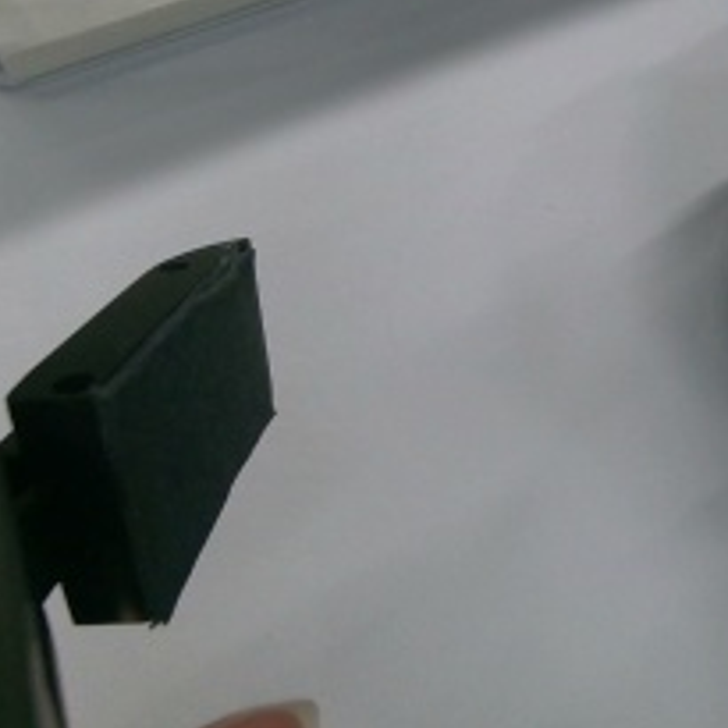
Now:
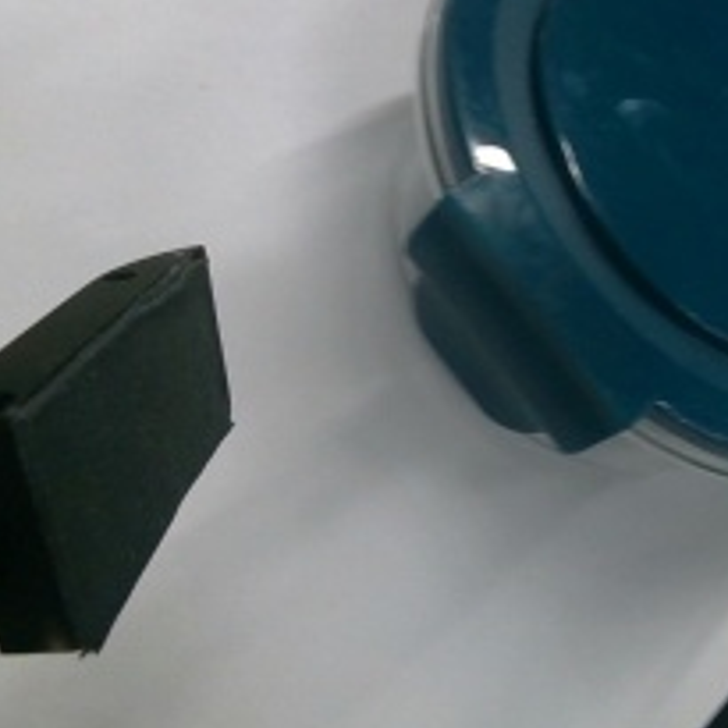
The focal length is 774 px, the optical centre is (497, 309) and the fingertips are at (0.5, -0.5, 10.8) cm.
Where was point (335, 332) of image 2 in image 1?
[694, 417]
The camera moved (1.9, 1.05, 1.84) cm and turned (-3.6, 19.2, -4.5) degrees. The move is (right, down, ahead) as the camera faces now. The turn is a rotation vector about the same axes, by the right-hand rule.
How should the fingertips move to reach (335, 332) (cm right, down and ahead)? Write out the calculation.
Same point in image 1: (694, 417)
Lens distortion: small
Without the rotation = (694, 417) rotated by (3.6, -19.2, 4.5) degrees = (423, 370)
Shift in x = 423 - 335 = 88 px
Pixels from centre = 423 - 497 = -74 px
Depth = (focal length * move right - pixels from centre * move ahead) / shift = (774 * 1.9 - (-74) * 1.84) / 88 = (1470.6 - (-136.16)) / 88 = 1606.76 / 88 = 18.3 cm
Right of the camera = (x - centre x) * depth / focal length = (335 - 497) * 18.3 / 774 = -3.8 cm
Down from the camera = (y - centre y) * depth / focal length = (332 - 309) * 18.3 / 774 = 0.5 cm
Offset = (right, down, depth) - fingertips = (-3.8, 0.5, 18.3) - (0.5, -0.5, 10.8) = (-4.3, 1.0, 7.5) cm
Is that point where the fingertips would close? no
